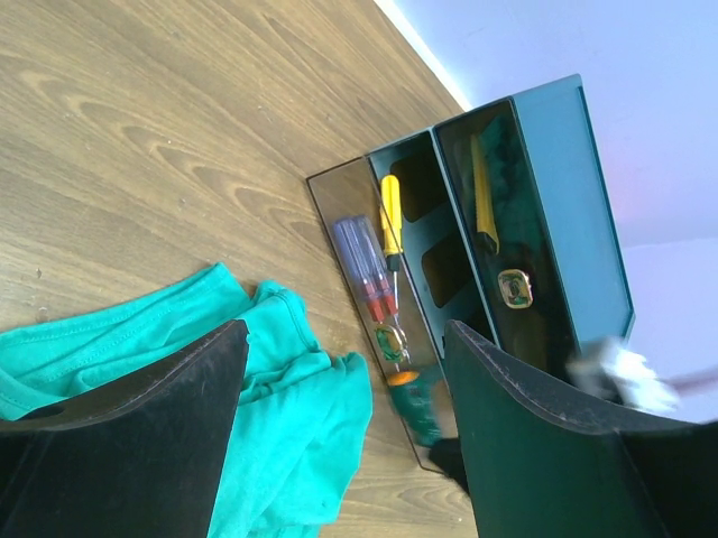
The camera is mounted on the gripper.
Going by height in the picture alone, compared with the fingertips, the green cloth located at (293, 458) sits lower.
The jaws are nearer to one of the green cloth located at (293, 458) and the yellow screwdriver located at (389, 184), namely the green cloth.
